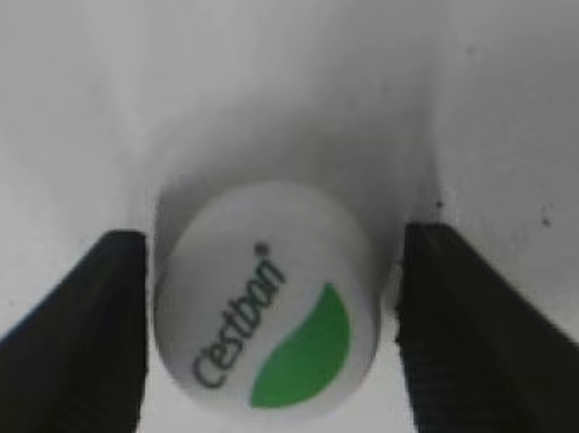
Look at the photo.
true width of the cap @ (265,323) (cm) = 3
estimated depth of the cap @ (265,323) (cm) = 11
